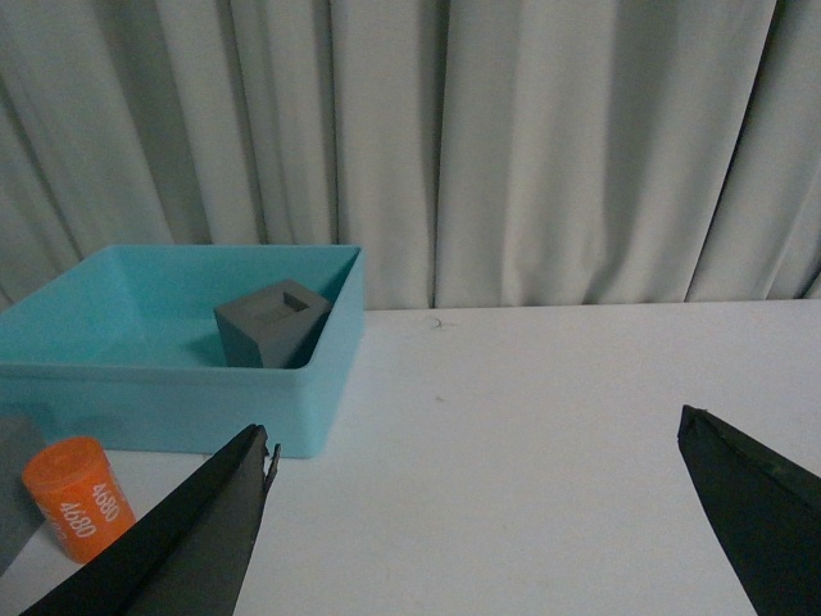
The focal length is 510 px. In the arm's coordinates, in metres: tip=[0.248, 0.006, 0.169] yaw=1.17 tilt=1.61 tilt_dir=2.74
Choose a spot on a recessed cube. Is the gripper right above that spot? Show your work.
Recessed cube: pixel (272, 326)
Spot straight below the gripper: below the image
Error right in the image ≈ -0.144 m
Error up in the image ≈ 0.341 m
Image right, in the arm's axes = (cos(yaw), sin(yaw)) = (cos(1.17), sin(1.17)) = (0.390, 0.921)
Image up, in the arm's axes = (-sin(yaw), cos(yaw)) = (-0.921, 0.390)
Move = error right * image right + error up * image up = -0.144 * (0.390, 0.921) + 0.341 * (-0.921, 0.390) = (-0.370, 0.000) m
New position = tip + move = (0.248, 0.006) + (-0.370, 0.000) = (-0.122, 0.006) m
Distance to move = sqrt((-0.370)^2 + 0.000^2) = 0.370 m
Lined up (within 0.02 m)? 0.370 >= 0.02, so no
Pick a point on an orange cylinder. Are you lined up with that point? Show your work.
Orange cylinder: pixel (72, 484)
Spot straight below the gripper: below the image
Error right in the image ≈ -0.235 m
Error up in the image ≈ 0.161 m
Image right, in the arm's axes = (cos(yaw), sin(yaw)) = (cos(1.17), sin(1.17)) = (0.390, 0.921)
Image up, in the arm's axes = (-sin(yaw), cos(yaw)) = (-0.921, 0.390)
Move = error right * image right + error up * image up = -0.235 * (0.390, 0.921) + 0.161 * (-0.921, 0.390) = (-0.240, -0.154) m
New position = tip + move = (0.248, 0.006) + (-0.240, -0.154) = (0.008, -0.148) m
Distance to move = sqrt((-0.240)^2 + (-0.154)^2) = 0.285 m
Lined up (within 0.02 m)? 0.285 >= 0.02, so no
